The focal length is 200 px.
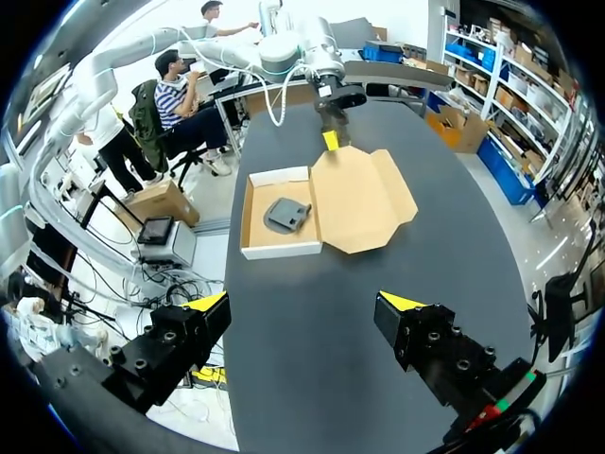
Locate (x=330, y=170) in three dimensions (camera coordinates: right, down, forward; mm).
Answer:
(54, -122, 412)

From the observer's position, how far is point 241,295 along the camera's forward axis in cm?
33.2

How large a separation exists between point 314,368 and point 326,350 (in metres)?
0.04

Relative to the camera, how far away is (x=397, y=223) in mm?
318

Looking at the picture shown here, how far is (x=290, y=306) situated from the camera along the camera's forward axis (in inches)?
12.44

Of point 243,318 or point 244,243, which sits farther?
point 244,243

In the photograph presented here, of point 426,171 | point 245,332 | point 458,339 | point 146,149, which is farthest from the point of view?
point 146,149

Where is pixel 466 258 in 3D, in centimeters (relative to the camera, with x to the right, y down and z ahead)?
(34.5, 6.6, 31.8)

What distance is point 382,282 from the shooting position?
12.71 inches

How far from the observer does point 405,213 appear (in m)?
0.32

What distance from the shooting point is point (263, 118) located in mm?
683

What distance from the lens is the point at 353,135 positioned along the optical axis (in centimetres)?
56.3

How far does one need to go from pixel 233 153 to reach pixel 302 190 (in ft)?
5.59

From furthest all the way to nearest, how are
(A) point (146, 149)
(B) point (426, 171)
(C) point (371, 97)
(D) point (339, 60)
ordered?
1. (C) point (371, 97)
2. (A) point (146, 149)
3. (B) point (426, 171)
4. (D) point (339, 60)

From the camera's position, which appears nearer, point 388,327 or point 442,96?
point 388,327

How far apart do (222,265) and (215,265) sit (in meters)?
0.05

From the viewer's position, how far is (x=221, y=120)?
1.31 metres

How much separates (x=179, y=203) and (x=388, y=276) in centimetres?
134.5

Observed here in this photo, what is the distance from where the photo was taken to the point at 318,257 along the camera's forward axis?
1.183 feet

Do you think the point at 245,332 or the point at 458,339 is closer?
the point at 458,339

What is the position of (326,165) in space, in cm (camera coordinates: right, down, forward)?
(4.7, -13.8, 42.2)

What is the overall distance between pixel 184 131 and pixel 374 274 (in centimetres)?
165.6

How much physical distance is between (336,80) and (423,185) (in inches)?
13.08
